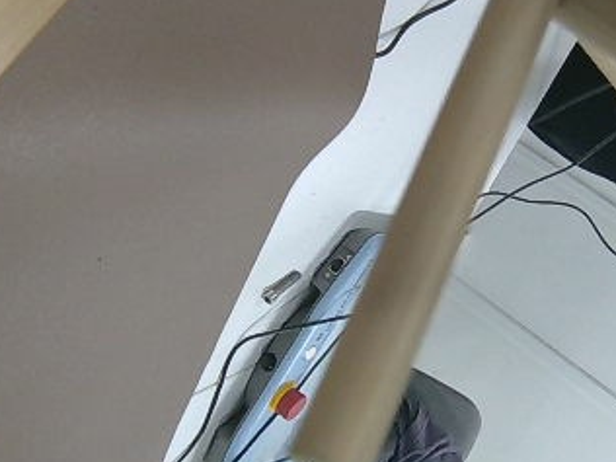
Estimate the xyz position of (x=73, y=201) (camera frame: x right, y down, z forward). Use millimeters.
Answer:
(-74, -9, 299)

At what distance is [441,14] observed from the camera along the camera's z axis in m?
0.689

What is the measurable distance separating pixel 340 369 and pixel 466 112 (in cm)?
3.8

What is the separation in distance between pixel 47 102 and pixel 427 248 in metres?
0.185

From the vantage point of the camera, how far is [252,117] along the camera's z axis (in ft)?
1.158

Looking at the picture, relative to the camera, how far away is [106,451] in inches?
16.98

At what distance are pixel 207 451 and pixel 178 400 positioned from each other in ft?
1.379

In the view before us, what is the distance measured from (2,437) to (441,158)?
11.37 inches

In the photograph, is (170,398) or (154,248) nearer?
(154,248)

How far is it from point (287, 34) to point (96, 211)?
0.094 m

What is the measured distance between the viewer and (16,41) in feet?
0.749

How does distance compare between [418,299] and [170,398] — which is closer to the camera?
[418,299]

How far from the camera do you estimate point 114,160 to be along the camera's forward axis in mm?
302

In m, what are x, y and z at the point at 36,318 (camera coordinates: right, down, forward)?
(-0.092, 0.030, 0.321)

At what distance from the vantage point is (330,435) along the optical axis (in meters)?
0.090

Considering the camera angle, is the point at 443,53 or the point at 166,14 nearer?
the point at 166,14

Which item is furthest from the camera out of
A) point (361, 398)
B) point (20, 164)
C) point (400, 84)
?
point (400, 84)

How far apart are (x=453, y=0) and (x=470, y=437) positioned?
0.991m

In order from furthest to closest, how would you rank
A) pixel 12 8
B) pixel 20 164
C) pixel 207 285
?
pixel 207 285, pixel 20 164, pixel 12 8

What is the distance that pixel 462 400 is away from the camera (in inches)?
60.19

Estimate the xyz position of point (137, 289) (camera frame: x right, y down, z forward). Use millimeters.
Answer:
(-66, 23, 362)

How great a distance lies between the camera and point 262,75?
0.339 m

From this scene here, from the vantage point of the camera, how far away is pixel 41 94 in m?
0.260
